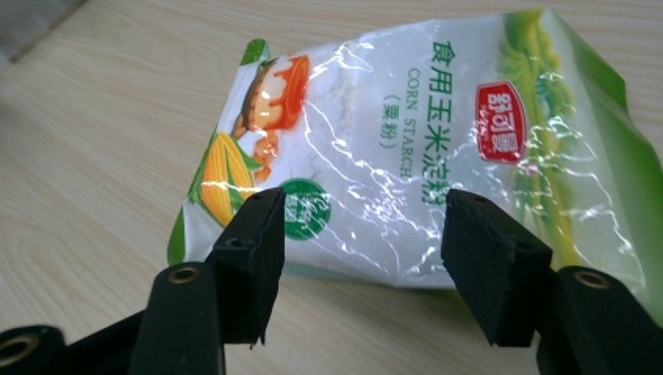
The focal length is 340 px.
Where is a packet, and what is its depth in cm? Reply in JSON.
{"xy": [401, 113], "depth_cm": 14.2}
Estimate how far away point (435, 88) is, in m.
0.142
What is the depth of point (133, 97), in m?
0.267
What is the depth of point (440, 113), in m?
0.141
